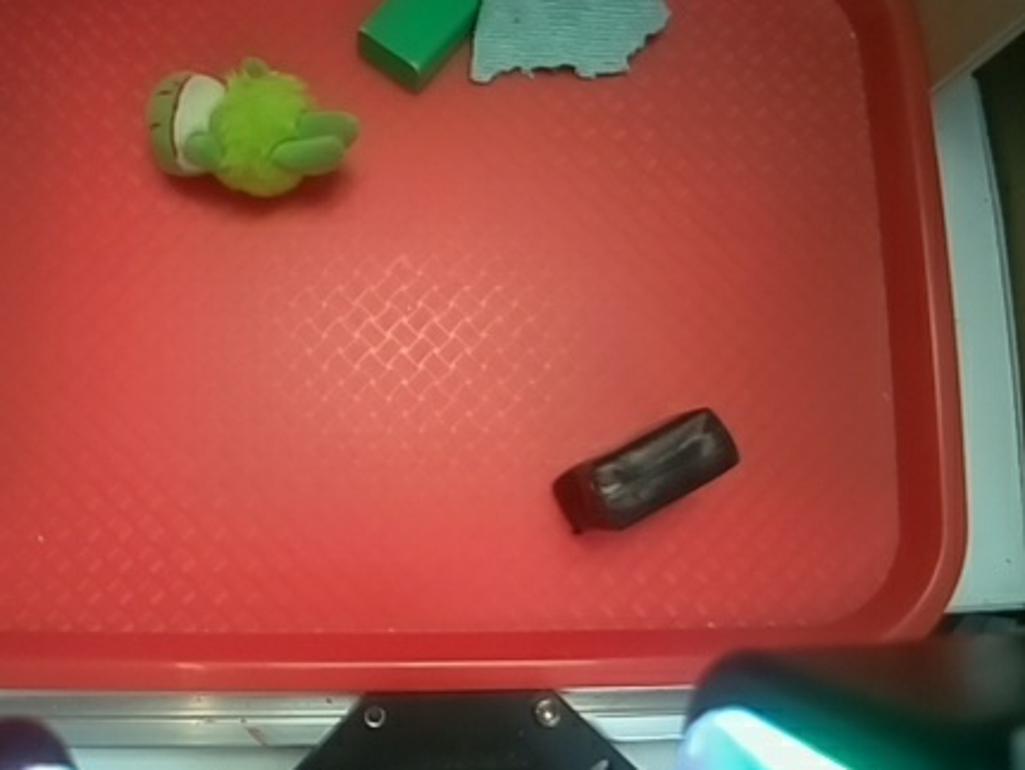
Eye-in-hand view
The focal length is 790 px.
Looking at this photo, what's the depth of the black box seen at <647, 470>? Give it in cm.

25

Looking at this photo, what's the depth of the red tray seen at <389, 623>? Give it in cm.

28

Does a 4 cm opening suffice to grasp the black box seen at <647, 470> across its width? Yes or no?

yes

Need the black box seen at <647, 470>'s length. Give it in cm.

6

